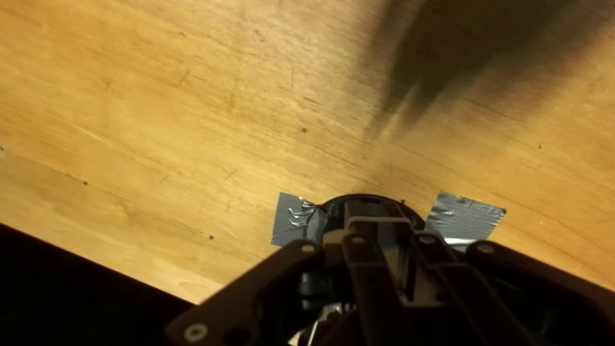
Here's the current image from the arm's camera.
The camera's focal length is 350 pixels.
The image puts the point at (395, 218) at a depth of 5.9 inches.
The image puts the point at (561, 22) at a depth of 6.9 inches.
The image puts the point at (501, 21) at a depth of 7.1 inches.
